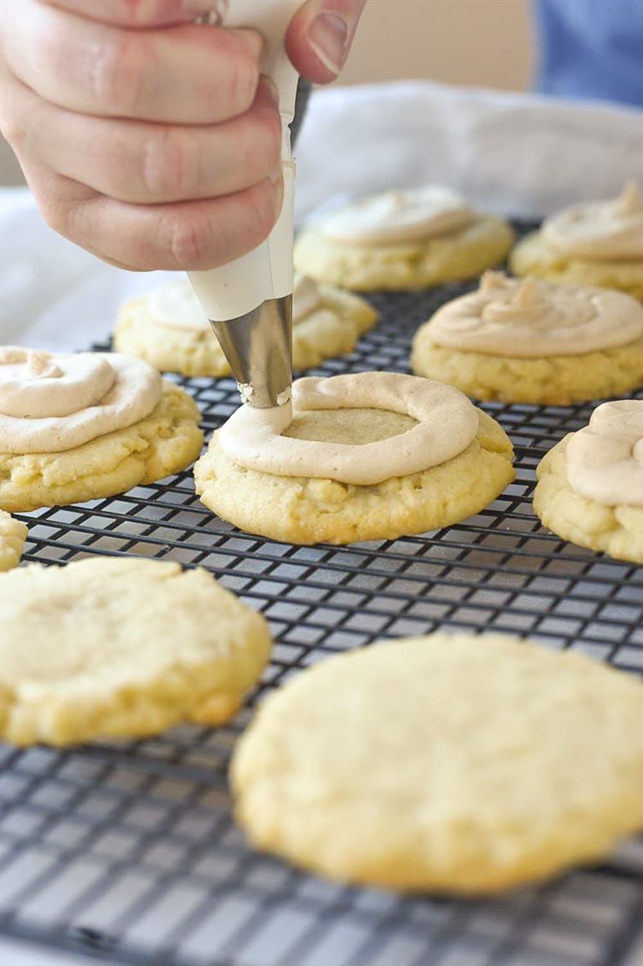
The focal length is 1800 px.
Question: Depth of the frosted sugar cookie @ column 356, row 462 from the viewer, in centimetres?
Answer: 42.9 cm

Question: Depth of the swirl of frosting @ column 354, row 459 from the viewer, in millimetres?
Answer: 429 mm

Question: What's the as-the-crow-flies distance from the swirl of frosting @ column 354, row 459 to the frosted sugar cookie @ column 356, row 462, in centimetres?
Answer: 0.1 cm

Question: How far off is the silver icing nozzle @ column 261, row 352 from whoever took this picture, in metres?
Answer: 0.413 m

